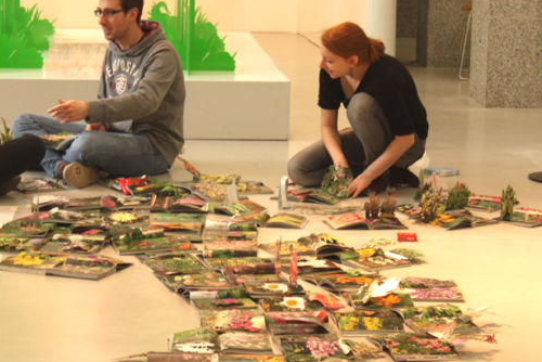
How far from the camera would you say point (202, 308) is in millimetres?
3607

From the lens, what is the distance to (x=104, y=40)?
29.0 ft

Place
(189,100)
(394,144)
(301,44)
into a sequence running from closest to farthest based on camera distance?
(394,144) < (189,100) < (301,44)

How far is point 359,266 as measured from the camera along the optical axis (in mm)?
4163

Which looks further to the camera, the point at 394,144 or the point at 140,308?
the point at 394,144

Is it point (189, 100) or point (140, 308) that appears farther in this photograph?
point (189, 100)

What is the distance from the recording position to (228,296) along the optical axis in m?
3.71

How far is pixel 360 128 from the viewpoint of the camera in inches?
211

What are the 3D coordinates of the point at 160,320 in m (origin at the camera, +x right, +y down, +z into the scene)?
(-0.37, 0.47, 3.55)

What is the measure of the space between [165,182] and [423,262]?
1801mm

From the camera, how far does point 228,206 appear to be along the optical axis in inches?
197

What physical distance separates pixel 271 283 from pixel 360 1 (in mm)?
9476

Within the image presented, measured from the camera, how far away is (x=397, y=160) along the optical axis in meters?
5.50

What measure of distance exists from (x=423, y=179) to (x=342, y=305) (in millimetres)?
1731

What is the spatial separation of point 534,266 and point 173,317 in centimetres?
158

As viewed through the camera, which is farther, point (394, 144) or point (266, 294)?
point (394, 144)

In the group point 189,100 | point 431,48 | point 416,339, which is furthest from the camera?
point 431,48

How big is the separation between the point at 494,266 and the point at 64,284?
1.72 m

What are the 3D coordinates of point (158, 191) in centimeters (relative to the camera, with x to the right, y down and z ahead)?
(-58, 5, 536)

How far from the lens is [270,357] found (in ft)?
10.5

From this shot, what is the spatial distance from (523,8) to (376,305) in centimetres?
546

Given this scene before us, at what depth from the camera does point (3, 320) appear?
353cm

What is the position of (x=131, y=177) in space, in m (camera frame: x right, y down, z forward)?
(-0.76, -0.02, 5.68)
